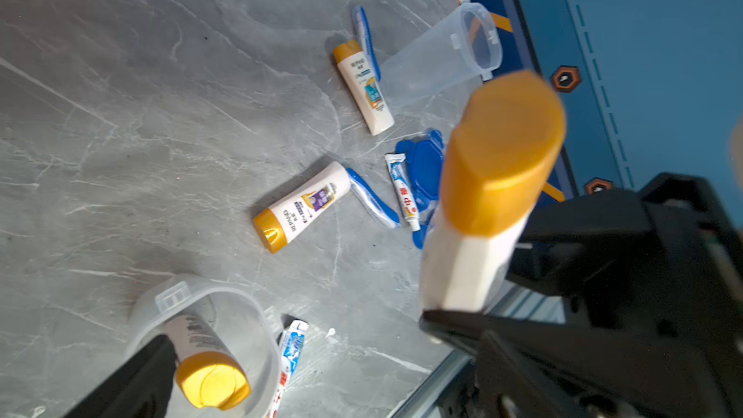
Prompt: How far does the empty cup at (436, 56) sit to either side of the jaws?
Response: right: 0.128 m

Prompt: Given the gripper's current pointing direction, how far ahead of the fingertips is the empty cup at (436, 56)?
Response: about 0.322 m

